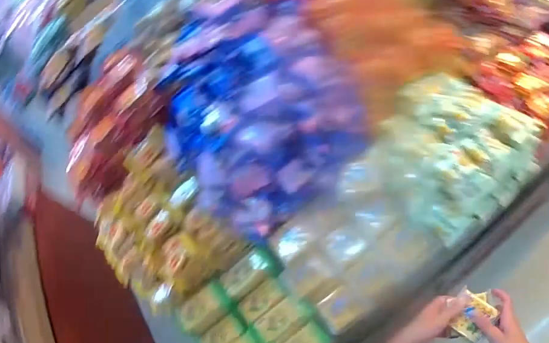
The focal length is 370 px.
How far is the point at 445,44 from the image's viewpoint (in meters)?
0.767

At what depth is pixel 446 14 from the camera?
2.548 feet

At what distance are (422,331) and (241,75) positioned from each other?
0.527 m

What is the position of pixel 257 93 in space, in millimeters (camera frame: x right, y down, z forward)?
(-35, -138, 661)

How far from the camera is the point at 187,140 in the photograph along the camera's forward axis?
2.270ft

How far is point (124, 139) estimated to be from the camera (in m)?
0.745

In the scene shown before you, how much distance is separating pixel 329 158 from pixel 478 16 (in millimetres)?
535

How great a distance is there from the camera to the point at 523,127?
0.588m

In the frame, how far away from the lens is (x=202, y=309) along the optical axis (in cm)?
74.1

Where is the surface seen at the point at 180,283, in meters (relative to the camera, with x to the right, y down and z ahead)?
(-0.206, 0.224, 0.737)

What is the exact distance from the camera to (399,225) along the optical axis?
0.670m

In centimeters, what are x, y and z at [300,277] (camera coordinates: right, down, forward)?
(4.9, 21.8, 75.5)

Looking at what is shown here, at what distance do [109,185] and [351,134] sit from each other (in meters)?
0.536

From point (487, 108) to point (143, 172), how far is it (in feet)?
2.346

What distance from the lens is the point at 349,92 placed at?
69.3 centimetres

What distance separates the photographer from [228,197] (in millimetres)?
724

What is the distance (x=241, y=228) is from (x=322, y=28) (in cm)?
41.8

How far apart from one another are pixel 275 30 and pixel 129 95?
0.332 m
